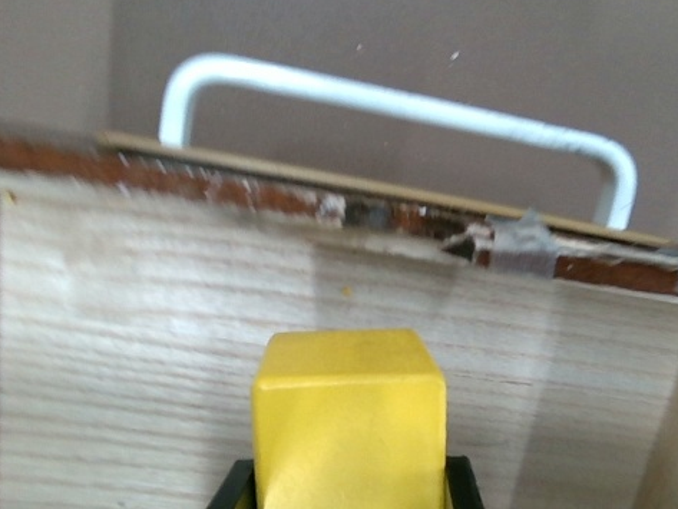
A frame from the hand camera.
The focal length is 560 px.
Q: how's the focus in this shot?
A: it's a bit soft and blurry overall, though the main shapes are still easy to make out.
Q: Given the spot at pixel 123,174 and the spot at pixel 433,43, return the one farther from the camera. Reply in plain English.
A: The spot at pixel 433,43 is more distant.
Q: From where the camera is, is the yellow block at pixel 350,463 the more distant one compared to the spot at pixel 548,300? Reply YES or NO.
A: NO
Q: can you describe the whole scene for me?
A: a yellow block sits between dark gripper fingers at the bottom, above a pale wood-grain surface that looks like the inside of a drawer. a worn, chipped edge with a bit of greyish tape runs across the view, and beyond it there's a white bar handle over a plain brownish-grey surface.
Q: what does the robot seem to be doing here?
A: it looks like the gripper is holding an object over an open drawer, either putting it in or taking it out.
Q: depth check: the spot at pixel 275,481 beyond the spot at pixel 0,422? Reply YES or NO.
A: NO
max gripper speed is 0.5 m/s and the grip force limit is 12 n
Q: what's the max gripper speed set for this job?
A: the max gripper speed is 0.5 m/s.
